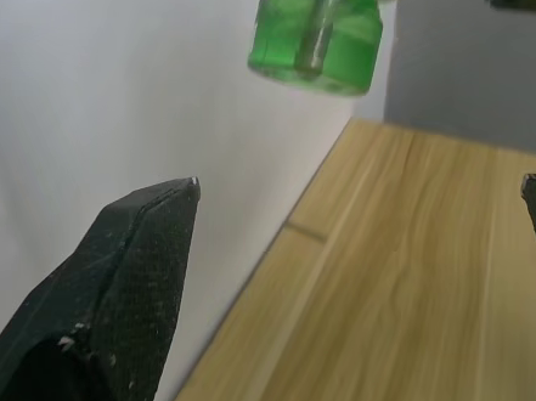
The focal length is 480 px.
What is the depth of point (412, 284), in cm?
40.7
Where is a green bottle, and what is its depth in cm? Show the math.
Pixel: (319, 26)
Edge pixels: (258, 13), (379, 39)
Apparent size = √((379 − 258)² + (39 − 13)²) = 124 px
Physical size ≈ 3.6 cm
Depth = focal length × physical size ÷ apparent size = 480 × 3.6 ÷ 124 = 13.9 cm
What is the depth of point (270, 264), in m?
0.427
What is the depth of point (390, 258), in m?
0.433
